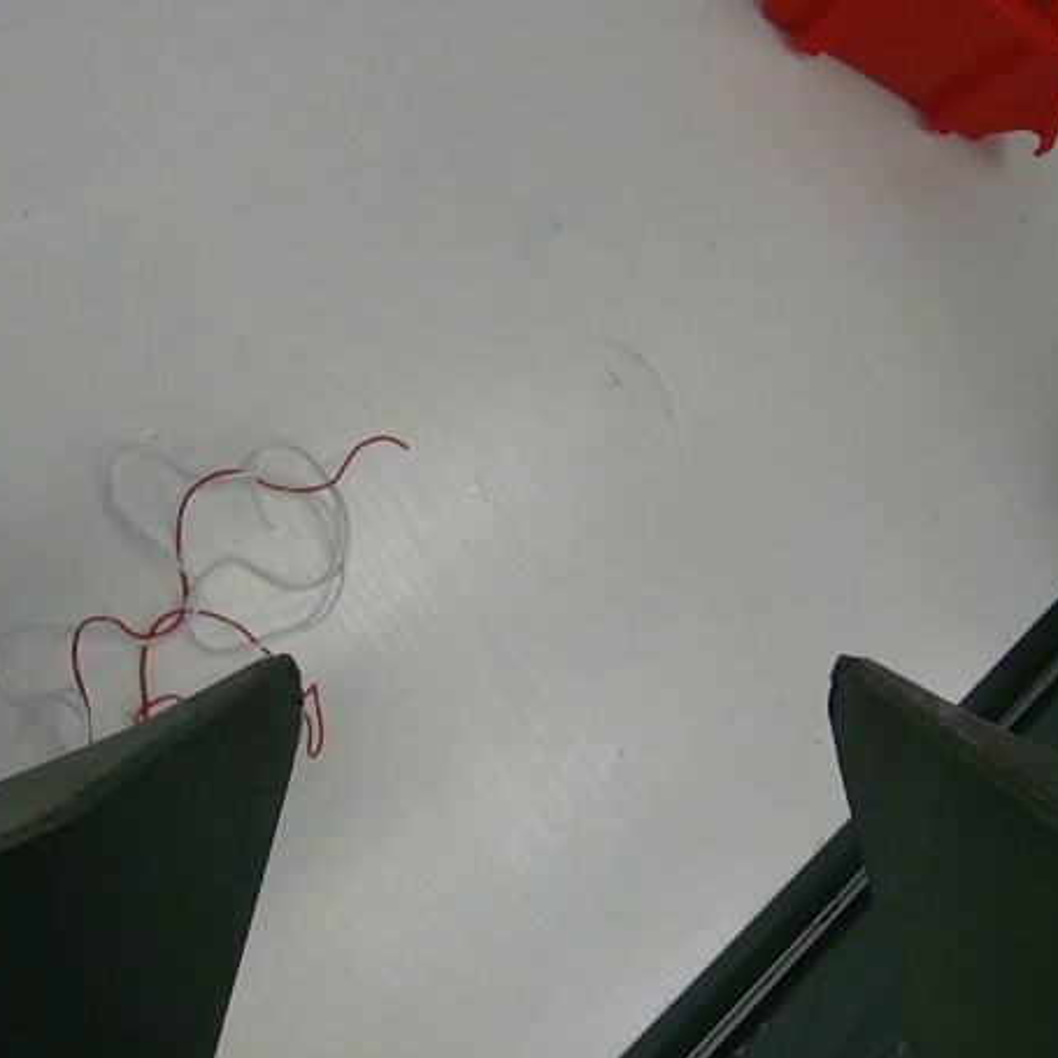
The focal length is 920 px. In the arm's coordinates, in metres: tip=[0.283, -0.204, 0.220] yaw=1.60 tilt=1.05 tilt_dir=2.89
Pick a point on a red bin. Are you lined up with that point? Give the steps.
Red bin: pixel (989, 68)
Going straight down, the gripper lands at: (328, 670)
Error right in the image ≈ 0.291 m
Error up in the image ≈ 0.284 m
Image right, in the arm's axes = (cos(yaw), sin(yaw)) = (cos(1.60), sin(1.60)) = (-0.029, 1.000)
Image up, in the arm's axes = (-sin(yaw), cos(yaw)) = (-1.000, -0.029)
Move = error right · image right + error up · image up = 0.291 · (-0.029, 1.000) + 0.284 · (-1.000, -0.029) = (-0.292, 0.283) m
Target = tip + move = (0.283, -0.204) + (-0.292, 0.283) = (-0.009, 0.079) m
Distance to move = √((-0.292)² + 0.283²) = 0.407 m
Lined up (within 0.02 m)? 0.407 ≥ 0.02, so no
